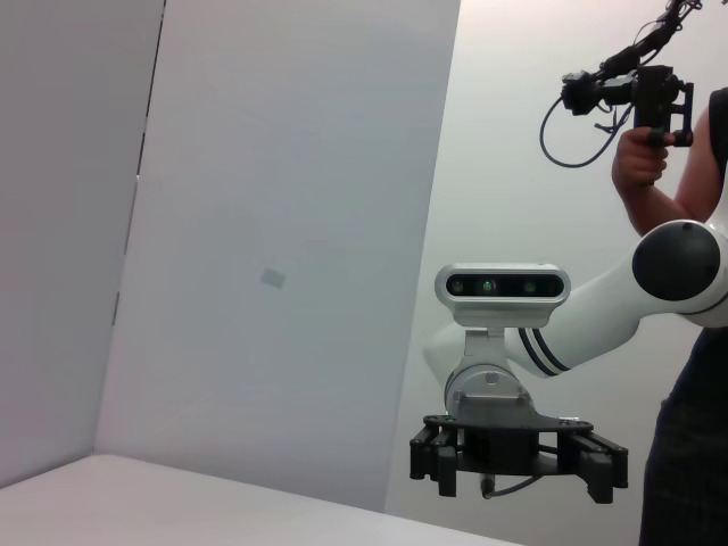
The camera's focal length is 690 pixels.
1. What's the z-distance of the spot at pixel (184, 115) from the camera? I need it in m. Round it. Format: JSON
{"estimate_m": 0.9}
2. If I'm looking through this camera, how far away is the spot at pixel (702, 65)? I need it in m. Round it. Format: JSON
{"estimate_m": 1.7}
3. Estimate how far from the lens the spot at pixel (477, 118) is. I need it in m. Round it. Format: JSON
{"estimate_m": 1.7}
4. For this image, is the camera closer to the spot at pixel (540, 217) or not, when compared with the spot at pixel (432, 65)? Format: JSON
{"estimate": false}
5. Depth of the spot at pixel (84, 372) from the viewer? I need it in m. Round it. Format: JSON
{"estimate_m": 0.9}
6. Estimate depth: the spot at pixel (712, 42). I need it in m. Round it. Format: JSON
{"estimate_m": 1.7}
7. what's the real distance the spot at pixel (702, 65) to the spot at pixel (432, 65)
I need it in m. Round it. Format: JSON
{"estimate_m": 1.0}
